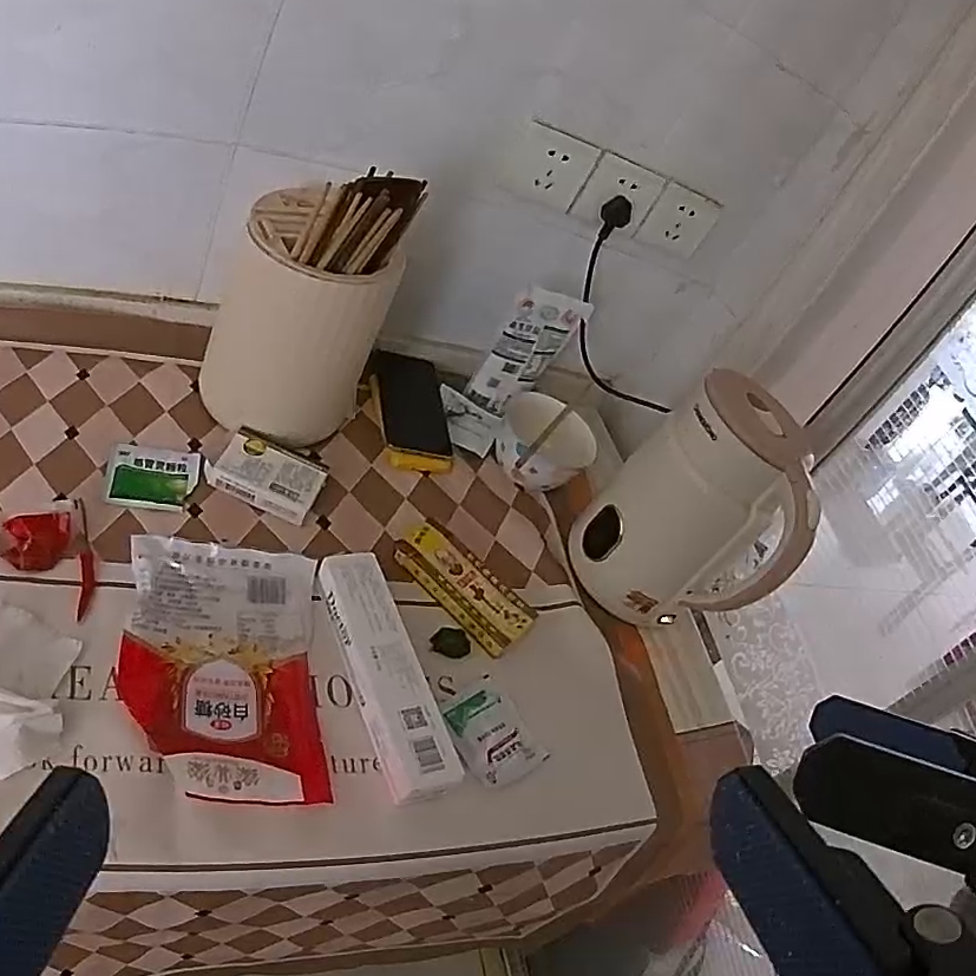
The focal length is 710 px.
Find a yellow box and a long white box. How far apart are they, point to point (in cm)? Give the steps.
Yellow box: at (466, 588), depth ~ 67.4 cm
Long white box: at (391, 670), depth ~ 57.1 cm
Offset across the image ~ 9.3 cm
Depth offset = 67.4 - 57.1 = 10.3 cm
Distance = sqrt(offset across the image**2 + depth offset**2) = sqrt(9.3**2 + 10.3**2) = 13.9 cm
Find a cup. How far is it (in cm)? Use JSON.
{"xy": [544, 443], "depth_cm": 82.1}
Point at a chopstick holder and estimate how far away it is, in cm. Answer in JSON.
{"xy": [301, 336], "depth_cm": 61.4}
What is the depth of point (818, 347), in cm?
70.2
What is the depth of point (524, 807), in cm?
57.9
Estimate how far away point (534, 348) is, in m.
0.817
